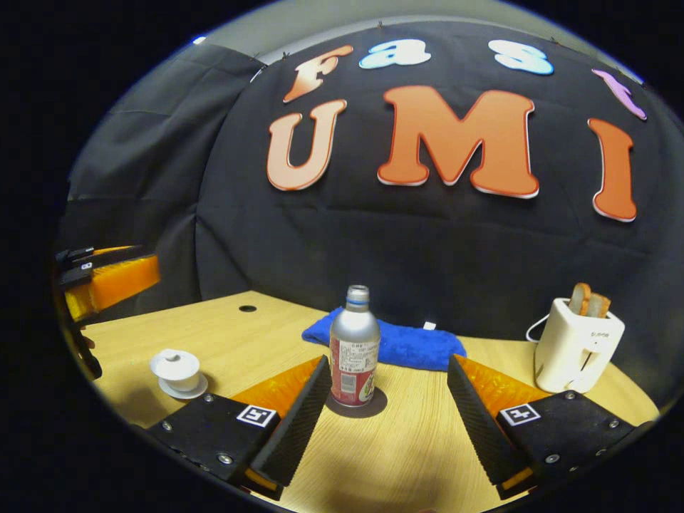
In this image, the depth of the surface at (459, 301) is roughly 45.8 cm.
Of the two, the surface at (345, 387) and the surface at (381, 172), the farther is the surface at (381, 172).
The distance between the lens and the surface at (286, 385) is 10.4 cm.
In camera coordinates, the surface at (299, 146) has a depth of 58.9 cm.
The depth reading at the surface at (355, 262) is 56.6 cm.
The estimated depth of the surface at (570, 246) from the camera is 30.5 cm.
